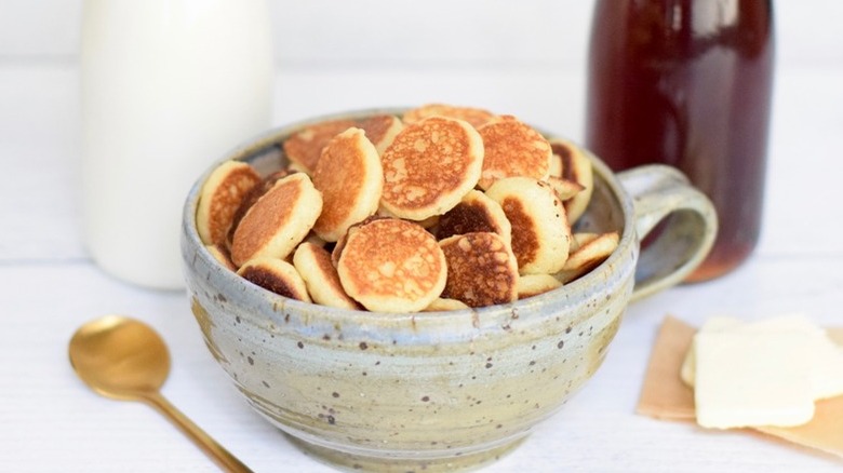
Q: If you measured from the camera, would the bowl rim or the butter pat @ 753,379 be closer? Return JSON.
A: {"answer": "bowl rim"}
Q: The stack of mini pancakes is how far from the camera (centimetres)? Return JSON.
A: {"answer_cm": 45}
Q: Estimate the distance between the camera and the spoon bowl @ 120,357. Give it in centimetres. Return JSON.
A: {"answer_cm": 51}
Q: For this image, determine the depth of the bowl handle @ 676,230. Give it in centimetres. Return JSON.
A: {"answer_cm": 52}
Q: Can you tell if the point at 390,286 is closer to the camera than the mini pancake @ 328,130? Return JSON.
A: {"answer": true}
